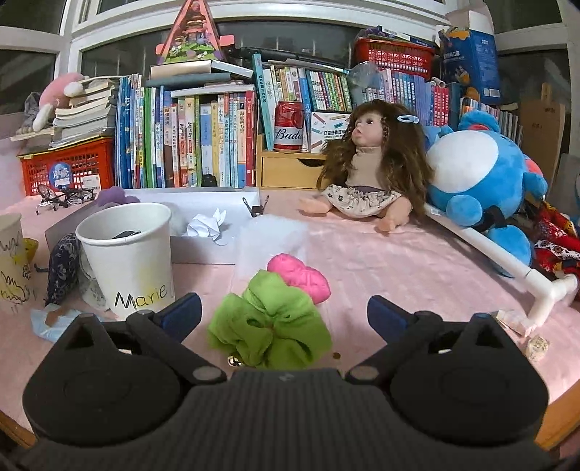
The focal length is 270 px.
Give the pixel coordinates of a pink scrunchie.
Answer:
(300,275)

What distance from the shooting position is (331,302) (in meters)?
0.242

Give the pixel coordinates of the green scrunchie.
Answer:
[270,322]

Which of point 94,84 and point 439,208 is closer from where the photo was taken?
point 439,208

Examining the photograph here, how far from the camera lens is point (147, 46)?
702 mm

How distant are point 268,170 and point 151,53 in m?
0.673

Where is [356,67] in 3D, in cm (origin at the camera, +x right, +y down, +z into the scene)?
(16.6, -38.9, 54.6)

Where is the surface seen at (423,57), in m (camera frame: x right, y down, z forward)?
(0.361, -0.459, 0.539)

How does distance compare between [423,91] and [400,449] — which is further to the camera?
[423,91]

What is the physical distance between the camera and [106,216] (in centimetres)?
18.4

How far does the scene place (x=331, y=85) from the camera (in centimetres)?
59.9

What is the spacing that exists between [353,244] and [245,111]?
42.0 centimetres

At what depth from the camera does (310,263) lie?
1.011ft

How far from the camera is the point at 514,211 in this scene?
29.5cm

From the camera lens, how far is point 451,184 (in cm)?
34.5

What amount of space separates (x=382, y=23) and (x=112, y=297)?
93.0cm

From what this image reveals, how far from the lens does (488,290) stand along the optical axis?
24.9 cm

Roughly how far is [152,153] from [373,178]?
20.29 inches

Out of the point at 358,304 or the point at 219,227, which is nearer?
the point at 358,304
